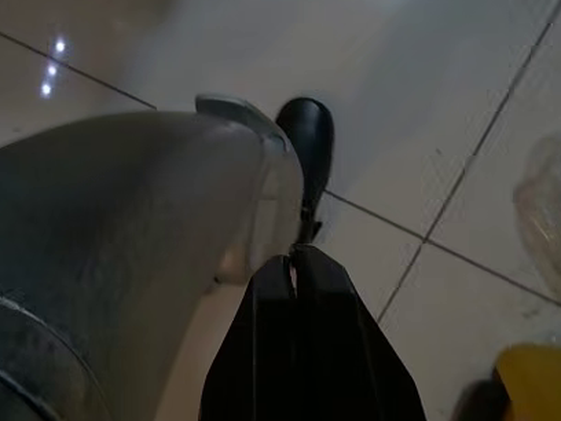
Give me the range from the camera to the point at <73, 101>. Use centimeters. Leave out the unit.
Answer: 64
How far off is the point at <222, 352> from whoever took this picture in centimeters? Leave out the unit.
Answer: 8
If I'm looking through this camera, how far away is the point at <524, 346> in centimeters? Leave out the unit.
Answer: 65
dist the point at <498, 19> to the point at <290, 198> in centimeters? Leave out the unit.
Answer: 37
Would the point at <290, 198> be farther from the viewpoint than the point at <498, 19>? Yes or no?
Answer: no
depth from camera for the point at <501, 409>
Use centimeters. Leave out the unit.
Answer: 63
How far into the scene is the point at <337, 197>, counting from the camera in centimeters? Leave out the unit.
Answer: 64
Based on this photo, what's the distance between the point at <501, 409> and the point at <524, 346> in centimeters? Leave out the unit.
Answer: 8
